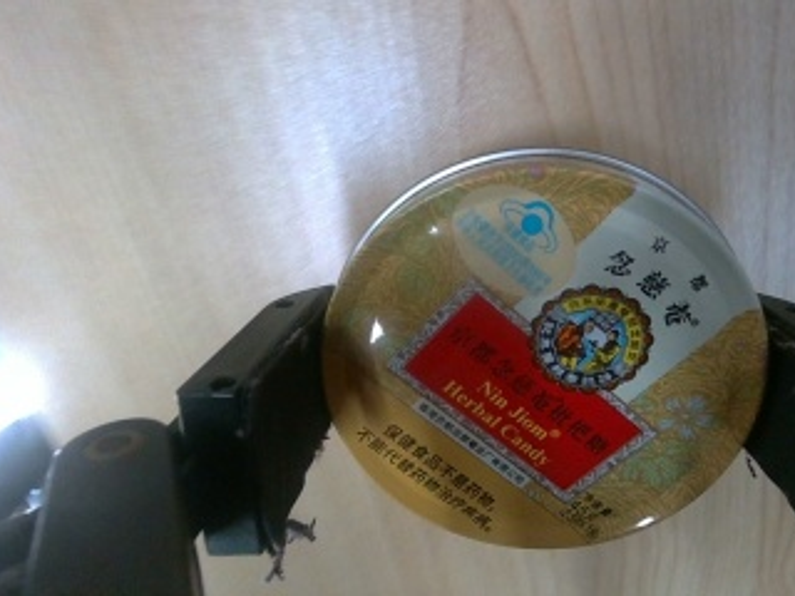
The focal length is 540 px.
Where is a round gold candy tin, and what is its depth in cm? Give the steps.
Pixel: (545, 336)
Opposite edges: (324, 347), (766, 347)
Size in pixels = 766 - 324 = 442 px
Real size ≈ 6.5 cm
Depth = focal length × real size / size in pixels = 540 × 6.5 / 442 = 7.9 cm
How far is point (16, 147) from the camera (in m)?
0.110
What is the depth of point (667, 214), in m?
0.070
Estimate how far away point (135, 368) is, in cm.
12.9
